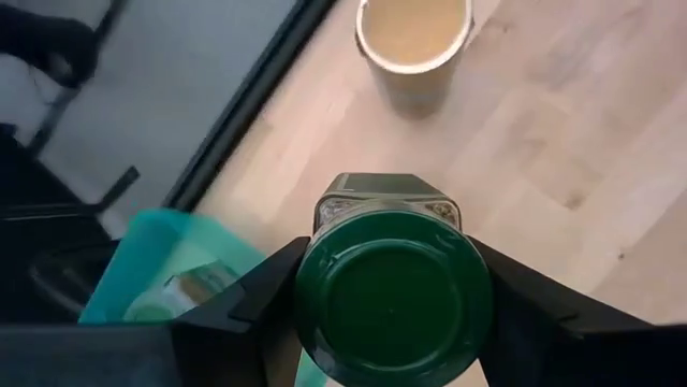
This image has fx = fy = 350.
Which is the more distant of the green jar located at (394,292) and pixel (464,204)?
pixel (464,204)
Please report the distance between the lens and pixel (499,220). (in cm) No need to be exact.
27 centimeters
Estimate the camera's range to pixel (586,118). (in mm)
260 millimeters
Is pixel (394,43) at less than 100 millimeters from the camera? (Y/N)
N
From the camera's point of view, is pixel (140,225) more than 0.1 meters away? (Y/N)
Y
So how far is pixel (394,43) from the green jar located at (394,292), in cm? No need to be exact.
14 centimeters
